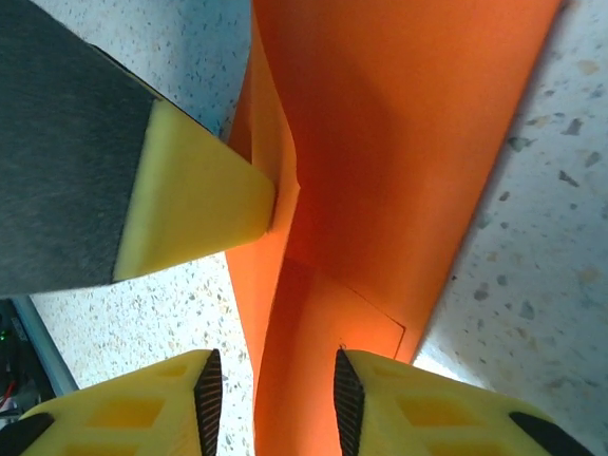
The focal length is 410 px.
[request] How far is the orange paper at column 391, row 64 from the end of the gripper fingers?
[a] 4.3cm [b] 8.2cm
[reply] b
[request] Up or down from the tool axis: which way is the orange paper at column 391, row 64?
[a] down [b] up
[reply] b
